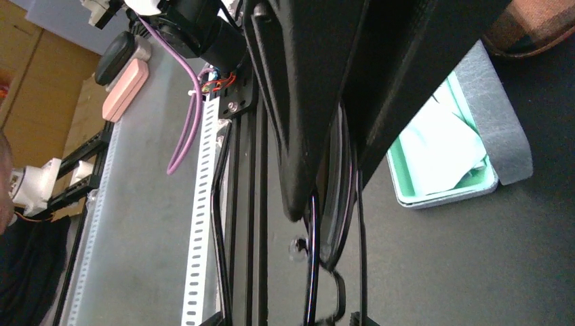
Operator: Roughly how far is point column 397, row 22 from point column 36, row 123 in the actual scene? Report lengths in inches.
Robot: Roughly 153.7 inches.
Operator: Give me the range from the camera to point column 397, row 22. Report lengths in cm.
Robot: Roughly 6.7 centimetres.
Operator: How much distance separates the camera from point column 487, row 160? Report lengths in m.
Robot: Roughly 0.198 metres.
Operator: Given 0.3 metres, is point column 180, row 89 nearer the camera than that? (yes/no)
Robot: No.
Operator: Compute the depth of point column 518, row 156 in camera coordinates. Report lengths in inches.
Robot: Roughly 5.6 inches.
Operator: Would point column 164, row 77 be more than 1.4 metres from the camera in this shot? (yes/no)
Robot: No.
